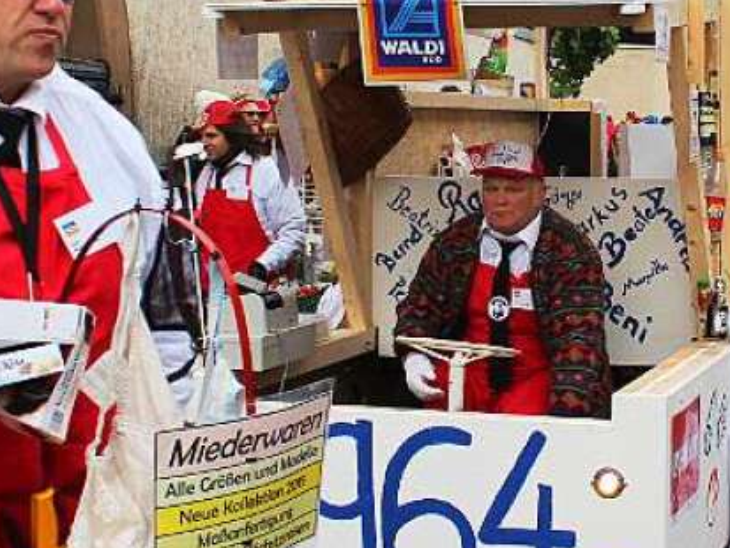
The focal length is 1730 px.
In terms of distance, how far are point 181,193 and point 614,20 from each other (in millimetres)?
4952

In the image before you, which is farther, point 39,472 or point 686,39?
point 686,39

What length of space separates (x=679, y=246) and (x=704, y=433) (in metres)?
1.27

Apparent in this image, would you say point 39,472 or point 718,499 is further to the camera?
point 718,499

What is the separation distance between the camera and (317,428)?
2.80 meters

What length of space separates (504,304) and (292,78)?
1.23 m

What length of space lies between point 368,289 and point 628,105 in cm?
1151

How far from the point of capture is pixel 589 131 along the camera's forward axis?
8.02 meters

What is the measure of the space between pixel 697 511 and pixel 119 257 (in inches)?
120

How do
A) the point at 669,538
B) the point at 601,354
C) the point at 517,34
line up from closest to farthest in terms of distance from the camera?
the point at 669,538
the point at 601,354
the point at 517,34

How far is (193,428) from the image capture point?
248cm

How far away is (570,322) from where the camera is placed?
590cm

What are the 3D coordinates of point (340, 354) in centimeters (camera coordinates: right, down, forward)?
(-9, 31, 671)

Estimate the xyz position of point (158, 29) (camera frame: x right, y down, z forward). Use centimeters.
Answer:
(-156, -186, 1331)

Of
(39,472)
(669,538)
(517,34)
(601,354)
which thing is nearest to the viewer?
(39,472)

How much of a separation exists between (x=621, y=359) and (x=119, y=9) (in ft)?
22.8

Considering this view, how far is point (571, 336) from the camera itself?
19.3ft

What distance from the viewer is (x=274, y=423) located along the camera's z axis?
8.67 ft

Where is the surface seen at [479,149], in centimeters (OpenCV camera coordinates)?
(41, -45, 620)

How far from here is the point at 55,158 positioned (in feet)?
9.00

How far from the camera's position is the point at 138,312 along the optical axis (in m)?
2.60

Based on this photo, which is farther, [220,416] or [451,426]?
[451,426]

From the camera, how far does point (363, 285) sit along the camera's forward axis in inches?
278
